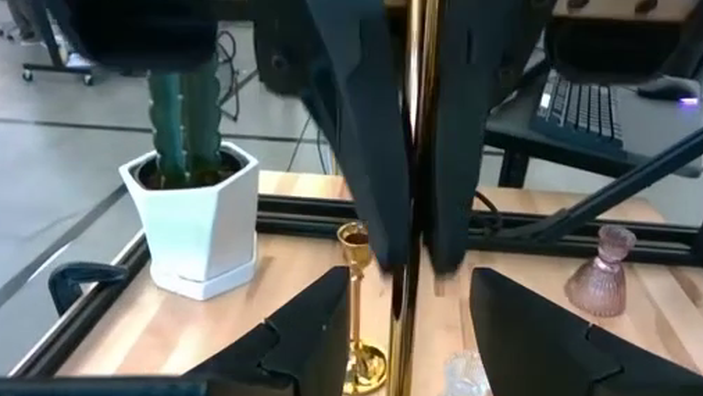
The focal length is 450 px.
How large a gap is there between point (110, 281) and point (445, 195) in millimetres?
526

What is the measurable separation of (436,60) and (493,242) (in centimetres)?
53.5

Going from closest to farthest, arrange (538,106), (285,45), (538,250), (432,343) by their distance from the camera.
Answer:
(285,45)
(432,343)
(538,250)
(538,106)

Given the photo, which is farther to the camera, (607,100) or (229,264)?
(607,100)

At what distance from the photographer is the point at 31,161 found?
2604 millimetres

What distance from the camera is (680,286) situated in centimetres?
53.5

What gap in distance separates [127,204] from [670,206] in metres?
2.250

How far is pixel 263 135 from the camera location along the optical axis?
301.3 cm

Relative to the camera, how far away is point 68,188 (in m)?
2.370

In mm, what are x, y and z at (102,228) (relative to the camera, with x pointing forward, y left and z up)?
(2078, 1127, -140)

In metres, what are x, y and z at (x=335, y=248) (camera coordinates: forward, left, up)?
(0.600, 0.021, -0.067)

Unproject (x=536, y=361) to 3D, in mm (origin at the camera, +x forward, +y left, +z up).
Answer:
(71, -30, -27)

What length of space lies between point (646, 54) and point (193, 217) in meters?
0.418

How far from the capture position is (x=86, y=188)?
237.4 centimetres

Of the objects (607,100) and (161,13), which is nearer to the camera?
(161,13)

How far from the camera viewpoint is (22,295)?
67.11 inches

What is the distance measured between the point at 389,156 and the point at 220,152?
0.436 meters

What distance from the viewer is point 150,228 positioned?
482 mm

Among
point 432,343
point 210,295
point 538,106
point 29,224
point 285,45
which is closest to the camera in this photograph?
point 285,45

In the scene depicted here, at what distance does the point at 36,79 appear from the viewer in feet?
12.181

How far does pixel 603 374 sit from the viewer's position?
0.187 ft

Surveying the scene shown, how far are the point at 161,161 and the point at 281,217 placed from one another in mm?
203

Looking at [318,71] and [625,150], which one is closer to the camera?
[318,71]
